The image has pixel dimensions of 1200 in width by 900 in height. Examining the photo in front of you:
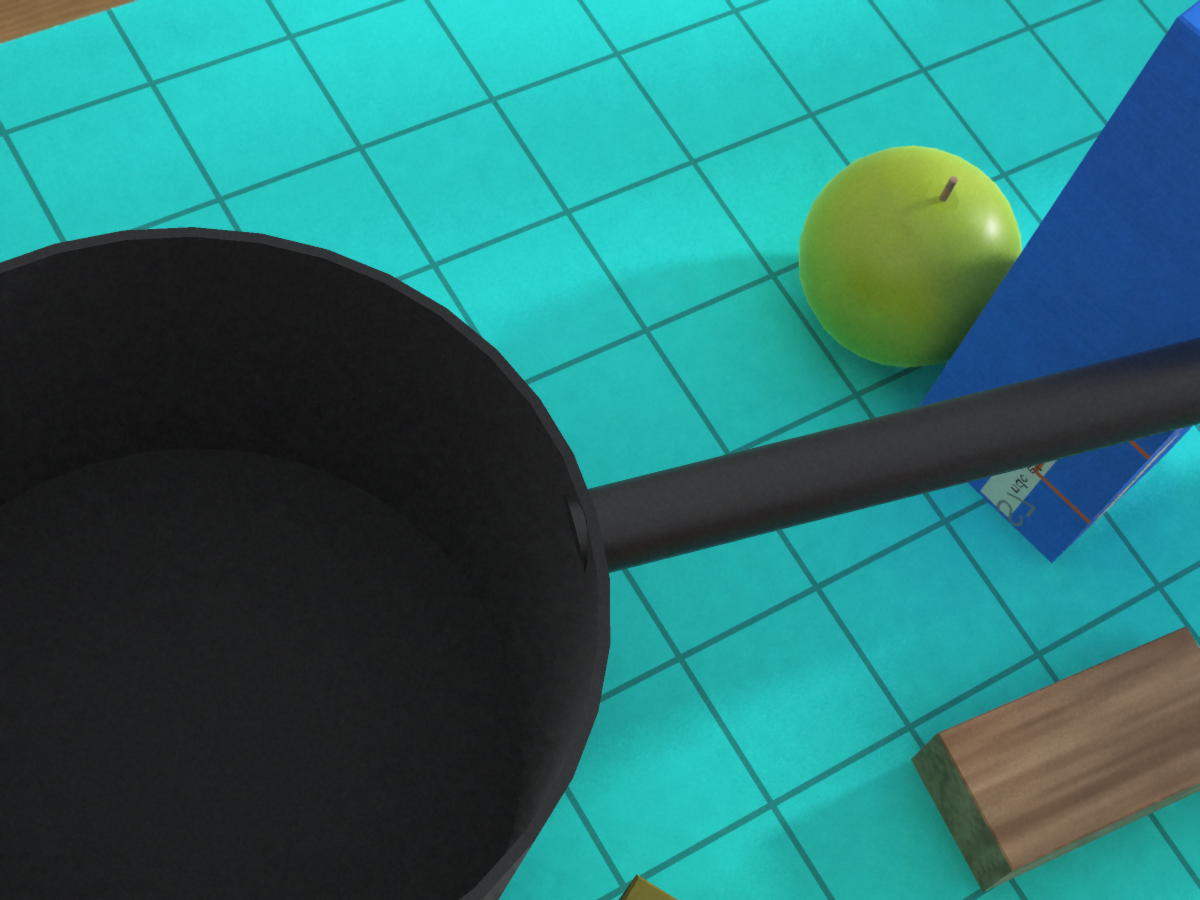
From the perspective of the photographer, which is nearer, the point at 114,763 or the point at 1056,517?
the point at 114,763

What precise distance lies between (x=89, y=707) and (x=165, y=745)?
2.4 cm

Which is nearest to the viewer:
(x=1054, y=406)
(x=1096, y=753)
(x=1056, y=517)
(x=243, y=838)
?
(x=1054, y=406)

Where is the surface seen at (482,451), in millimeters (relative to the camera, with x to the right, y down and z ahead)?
(-32, 0, 517)

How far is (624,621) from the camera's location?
582 millimetres

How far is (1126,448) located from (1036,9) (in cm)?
24.6

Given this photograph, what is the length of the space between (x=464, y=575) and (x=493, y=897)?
143 millimetres

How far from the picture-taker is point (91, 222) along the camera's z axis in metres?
0.615

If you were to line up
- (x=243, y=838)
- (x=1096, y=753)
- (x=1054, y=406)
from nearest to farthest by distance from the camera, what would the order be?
(x=1054, y=406)
(x=243, y=838)
(x=1096, y=753)

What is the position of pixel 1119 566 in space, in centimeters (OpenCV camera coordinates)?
(17.1, 3.8, 62.2)

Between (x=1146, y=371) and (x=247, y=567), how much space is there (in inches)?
10.40

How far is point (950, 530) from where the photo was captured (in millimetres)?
618

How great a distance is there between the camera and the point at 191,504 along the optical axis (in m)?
0.571

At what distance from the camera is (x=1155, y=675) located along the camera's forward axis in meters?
0.577

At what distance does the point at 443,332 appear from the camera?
49.1 centimetres

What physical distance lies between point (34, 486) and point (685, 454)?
7.99 inches

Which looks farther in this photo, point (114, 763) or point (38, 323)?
point (114, 763)

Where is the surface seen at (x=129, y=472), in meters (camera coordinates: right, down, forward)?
(-0.143, 0.007, 0.572)

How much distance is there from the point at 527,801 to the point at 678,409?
0.511 ft

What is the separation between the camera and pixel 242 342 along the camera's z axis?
1.733 feet

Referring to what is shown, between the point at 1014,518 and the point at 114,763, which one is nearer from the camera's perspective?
the point at 114,763

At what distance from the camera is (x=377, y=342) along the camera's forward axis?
1.681 feet

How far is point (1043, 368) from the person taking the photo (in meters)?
0.564
